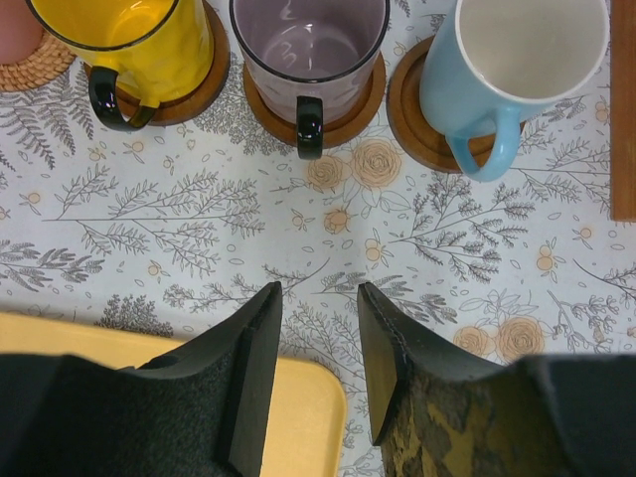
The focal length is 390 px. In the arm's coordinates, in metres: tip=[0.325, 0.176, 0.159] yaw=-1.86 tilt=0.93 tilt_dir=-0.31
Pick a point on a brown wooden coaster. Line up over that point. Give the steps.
Brown wooden coaster: at (343, 129)
Where the gripper would land: (316, 277)
Error right in the image ≈ 0.021 m
Error up in the image ≈ 0.113 m
Image right, in the arm's axes = (cos(yaw), sin(yaw)) = (cos(-1.86), sin(-1.86)) = (-0.285, -0.958)
Image up, in the arm's axes = (-sin(yaw), cos(yaw)) = (0.958, -0.285)
Move = error right * image right + error up * image up = 0.021 * (-0.285, -0.958) + 0.113 * (0.958, -0.285) = (0.102, -0.052) m
New position = tip + move = (0.325, 0.176) + (0.102, -0.052) = (0.427, 0.124) m
Length of the move = sqrt(0.102^2 + (-0.052)^2) = 0.114 m
Lined up before the move (within 0.02 m)? 0.114 >= 0.02, so no
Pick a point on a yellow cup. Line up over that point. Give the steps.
Yellow cup: at (151, 47)
Where the gripper would land: (316, 277)
Error right in the image ≈ -0.093 m
Error up in the image ≈ 0.133 m
Image right, in the arm's axes = (cos(yaw), sin(yaw)) = (cos(-1.86), sin(-1.86)) = (-0.285, -0.958)
Image up, in the arm's axes = (-sin(yaw), cos(yaw)) = (0.958, -0.285)
Move = error right * image right + error up * image up = -0.093 * (-0.285, -0.958) + 0.133 * (0.958, -0.285) = (0.154, 0.051) m
New position = tip + move = (0.325, 0.176) + (0.154, 0.051) = (0.479, 0.227) m
Length of the move = sqrt(0.154^2 + 0.051^2) = 0.162 m
Lined up before the move (within 0.02 m)? 0.162 >= 0.02, so no
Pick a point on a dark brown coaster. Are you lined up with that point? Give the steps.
Dark brown coaster: at (171, 113)
Where the gripper would land: (316, 277)
Error right in the image ≈ -0.109 m
Error up in the image ≈ 0.124 m
Image right, in the arm's axes = (cos(yaw), sin(yaw)) = (cos(-1.86), sin(-1.86)) = (-0.285, -0.958)
Image up, in the arm's axes = (-sin(yaw), cos(yaw)) = (0.958, -0.285)
Move = error right * image right + error up * image up = -0.109 * (-0.285, -0.958) + 0.124 * (0.958, -0.285) = (0.150, 0.069) m
New position = tip + move = (0.325, 0.176) + (0.150, 0.069) = (0.475, 0.245) m
Length of the move = sqrt(0.150^2 + 0.069^2) = 0.165 m
Lined up (within 0.02 m)? 0.165 >= 0.02, so no
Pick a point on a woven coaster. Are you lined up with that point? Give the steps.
Woven coaster: at (52, 59)
Where the gripper would land: (316, 277)
Error right in the image ≈ -0.202 m
Error up in the image ≈ 0.168 m
Image right, in the arm's axes = (cos(yaw), sin(yaw)) = (cos(-1.86), sin(-1.86)) = (-0.285, -0.958)
Image up, in the arm's axes = (-sin(yaw), cos(yaw)) = (0.958, -0.285)
Move = error right * image right + error up * image up = -0.202 * (-0.285, -0.958) + 0.168 * (0.958, -0.285) = (0.219, 0.146) m
New position = tip + move = (0.325, 0.176) + (0.219, 0.146) = (0.544, 0.322) m
Length of the move = sqrt(0.219^2 + 0.146^2) = 0.263 m
Lined up (within 0.02 m)? 0.263 >= 0.02, so no
